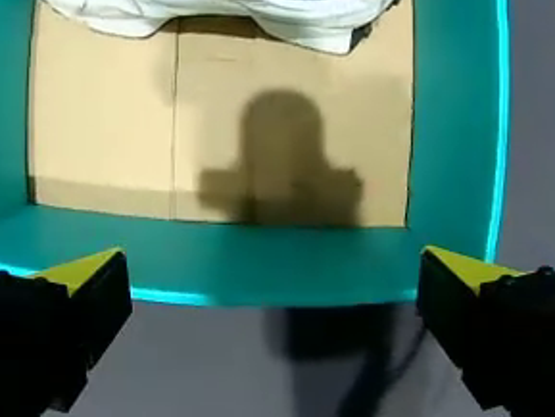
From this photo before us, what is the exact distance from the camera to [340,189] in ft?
1.164

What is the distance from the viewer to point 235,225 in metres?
0.354

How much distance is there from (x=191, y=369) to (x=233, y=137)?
0.807 feet

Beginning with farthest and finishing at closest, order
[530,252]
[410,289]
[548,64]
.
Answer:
[530,252] > [548,64] > [410,289]

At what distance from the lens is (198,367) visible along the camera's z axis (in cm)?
39.9

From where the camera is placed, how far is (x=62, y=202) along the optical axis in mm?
342

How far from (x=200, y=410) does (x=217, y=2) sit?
0.407 metres

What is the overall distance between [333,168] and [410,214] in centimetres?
8.5

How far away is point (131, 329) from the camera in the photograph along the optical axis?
382 millimetres

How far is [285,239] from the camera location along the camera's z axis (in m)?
0.328

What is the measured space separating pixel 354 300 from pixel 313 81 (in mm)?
187

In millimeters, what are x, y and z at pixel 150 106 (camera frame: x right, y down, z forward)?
(-108, -83, 325)

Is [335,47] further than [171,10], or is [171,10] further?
[335,47]

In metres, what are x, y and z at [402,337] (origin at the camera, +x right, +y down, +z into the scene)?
(0.130, 0.143, 0.410)

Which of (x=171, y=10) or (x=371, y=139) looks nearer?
(x=171, y=10)

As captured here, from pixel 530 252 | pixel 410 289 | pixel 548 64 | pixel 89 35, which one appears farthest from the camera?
pixel 530 252

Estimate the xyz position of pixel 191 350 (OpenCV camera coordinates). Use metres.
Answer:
(-0.085, 0.148, 0.393)

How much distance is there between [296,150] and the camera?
343mm

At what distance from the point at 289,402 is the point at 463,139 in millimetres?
330

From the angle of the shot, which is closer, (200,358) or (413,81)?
(413,81)

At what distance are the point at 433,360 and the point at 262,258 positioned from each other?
0.274 m

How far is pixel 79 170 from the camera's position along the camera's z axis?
1.097 ft

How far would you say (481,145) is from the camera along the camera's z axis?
0.781ft
